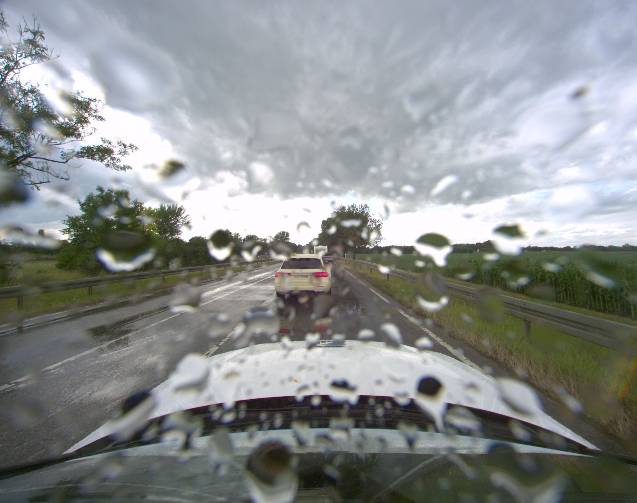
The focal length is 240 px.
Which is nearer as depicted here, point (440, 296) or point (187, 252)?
point (440, 296)

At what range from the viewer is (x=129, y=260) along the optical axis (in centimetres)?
2818

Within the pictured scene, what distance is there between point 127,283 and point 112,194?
20732 millimetres

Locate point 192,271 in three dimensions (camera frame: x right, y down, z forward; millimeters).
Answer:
(-8309, 1364, 15151)

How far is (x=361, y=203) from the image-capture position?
1860 inches

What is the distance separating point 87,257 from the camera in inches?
963

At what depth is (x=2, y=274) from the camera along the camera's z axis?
18947mm

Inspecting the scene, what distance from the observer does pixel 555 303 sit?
32.2 feet

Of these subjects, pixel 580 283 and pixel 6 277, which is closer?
pixel 580 283

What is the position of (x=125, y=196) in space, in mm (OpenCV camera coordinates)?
(-21899, -5858, 26468)

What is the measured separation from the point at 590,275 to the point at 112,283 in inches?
749

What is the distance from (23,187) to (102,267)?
19.1 meters

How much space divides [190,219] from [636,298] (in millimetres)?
55748

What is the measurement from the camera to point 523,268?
12746 mm

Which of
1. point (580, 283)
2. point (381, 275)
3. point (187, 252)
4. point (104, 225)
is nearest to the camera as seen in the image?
point (580, 283)

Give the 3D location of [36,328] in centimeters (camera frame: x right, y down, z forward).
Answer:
(-838, 226, 698)

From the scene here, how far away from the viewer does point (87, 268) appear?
24.4 m

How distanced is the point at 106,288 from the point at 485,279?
2151 cm

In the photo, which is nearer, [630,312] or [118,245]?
[630,312]

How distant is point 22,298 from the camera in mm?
7005

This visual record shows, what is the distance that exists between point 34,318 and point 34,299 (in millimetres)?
3269

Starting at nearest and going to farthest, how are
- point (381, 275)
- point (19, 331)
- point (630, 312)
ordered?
point (19, 331) → point (630, 312) → point (381, 275)

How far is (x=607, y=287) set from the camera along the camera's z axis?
872 centimetres
